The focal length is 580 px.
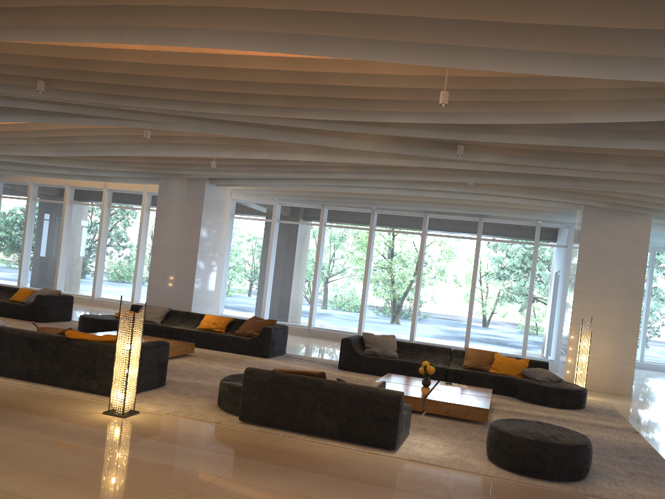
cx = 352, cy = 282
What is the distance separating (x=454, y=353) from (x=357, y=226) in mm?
5930

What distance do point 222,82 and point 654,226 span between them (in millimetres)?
10521

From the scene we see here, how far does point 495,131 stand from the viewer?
7031mm

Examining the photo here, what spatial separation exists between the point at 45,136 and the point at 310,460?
962 centimetres

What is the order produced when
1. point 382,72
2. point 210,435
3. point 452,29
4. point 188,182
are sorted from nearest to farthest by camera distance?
point 452,29 → point 210,435 → point 382,72 → point 188,182

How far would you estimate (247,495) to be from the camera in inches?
162

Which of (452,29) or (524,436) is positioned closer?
(452,29)

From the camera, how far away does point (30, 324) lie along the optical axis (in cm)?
1148

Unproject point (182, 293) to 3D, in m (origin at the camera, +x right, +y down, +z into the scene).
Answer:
(-4.01, 0.25, 13.62)

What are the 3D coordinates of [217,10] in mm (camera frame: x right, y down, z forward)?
(-1131, -2286, 4842)

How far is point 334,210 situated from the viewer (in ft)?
50.8

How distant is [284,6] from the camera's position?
14.8 feet

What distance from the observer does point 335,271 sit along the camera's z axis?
15.4 meters

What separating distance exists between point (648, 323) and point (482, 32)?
14848mm

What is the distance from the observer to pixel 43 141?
38.4 ft

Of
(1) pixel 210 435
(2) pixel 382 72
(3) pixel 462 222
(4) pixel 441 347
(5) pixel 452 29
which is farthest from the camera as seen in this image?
(3) pixel 462 222

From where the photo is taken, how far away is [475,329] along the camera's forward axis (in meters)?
14.4

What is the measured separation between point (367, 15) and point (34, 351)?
5.20 metres

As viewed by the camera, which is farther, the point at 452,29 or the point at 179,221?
the point at 179,221

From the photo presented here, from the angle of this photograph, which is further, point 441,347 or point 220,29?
point 441,347

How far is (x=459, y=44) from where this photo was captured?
4625 millimetres

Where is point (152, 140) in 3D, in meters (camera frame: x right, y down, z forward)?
(-3.58, -2.56, 10.33)

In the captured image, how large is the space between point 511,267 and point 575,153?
6.61m
